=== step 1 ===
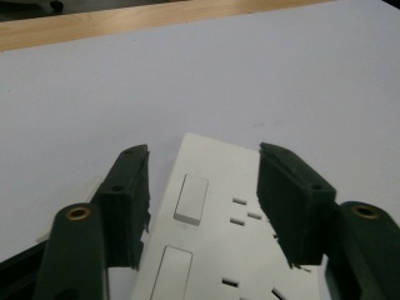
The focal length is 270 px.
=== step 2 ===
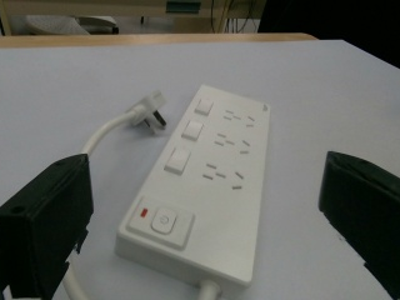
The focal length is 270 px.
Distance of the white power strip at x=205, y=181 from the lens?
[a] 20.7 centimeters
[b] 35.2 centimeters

[a] 20.7 centimeters

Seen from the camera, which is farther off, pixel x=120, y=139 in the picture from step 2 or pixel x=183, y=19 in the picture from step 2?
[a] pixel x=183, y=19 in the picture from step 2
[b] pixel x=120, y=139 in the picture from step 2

[a] pixel x=183, y=19 in the picture from step 2

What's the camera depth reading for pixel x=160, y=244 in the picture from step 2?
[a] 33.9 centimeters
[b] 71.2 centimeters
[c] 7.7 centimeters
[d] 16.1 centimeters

[d] 16.1 centimeters

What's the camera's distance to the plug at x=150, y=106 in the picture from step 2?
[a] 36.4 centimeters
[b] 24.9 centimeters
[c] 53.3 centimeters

[b] 24.9 centimeters

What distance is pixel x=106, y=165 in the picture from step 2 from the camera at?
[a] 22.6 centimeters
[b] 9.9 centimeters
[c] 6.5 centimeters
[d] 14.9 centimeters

[a] 22.6 centimeters

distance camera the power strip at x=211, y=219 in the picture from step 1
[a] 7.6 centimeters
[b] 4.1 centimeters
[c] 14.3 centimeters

[c] 14.3 centimeters

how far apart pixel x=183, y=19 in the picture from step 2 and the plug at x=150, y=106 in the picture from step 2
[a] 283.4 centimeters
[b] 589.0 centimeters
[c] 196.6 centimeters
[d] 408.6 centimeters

[c] 196.6 centimeters

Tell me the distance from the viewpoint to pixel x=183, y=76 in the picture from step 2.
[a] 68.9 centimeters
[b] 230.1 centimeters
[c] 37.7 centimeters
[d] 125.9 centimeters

[c] 37.7 centimeters

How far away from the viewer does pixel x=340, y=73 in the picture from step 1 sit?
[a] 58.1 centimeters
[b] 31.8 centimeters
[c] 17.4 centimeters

[b] 31.8 centimeters

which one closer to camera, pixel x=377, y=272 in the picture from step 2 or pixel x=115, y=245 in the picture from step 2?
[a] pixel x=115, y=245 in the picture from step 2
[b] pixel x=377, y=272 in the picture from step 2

[b] pixel x=377, y=272 in the picture from step 2

